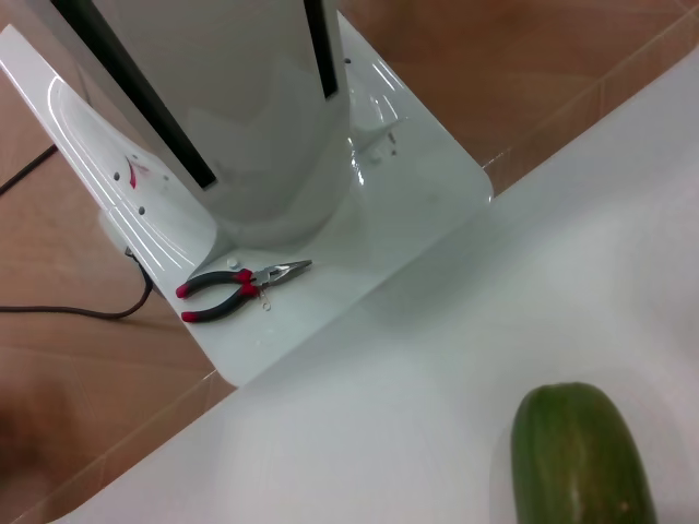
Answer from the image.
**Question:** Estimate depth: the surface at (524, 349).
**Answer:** Approx. 256 millimeters

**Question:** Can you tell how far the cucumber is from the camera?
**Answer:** Approx. 203 millimeters

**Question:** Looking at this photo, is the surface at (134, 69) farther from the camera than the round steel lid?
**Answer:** No round steel lid in view, so I can't say.

